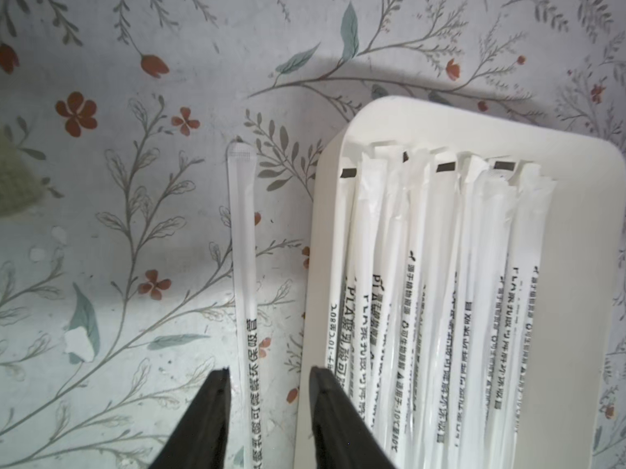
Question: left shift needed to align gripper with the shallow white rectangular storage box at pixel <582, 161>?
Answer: no

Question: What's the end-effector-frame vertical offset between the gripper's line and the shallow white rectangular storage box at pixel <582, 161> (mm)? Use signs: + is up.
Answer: +48

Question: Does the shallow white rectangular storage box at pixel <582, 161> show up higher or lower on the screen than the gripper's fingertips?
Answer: higher

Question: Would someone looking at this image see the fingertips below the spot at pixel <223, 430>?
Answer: no

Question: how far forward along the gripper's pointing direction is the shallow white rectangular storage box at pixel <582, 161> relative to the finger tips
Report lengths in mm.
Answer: 97

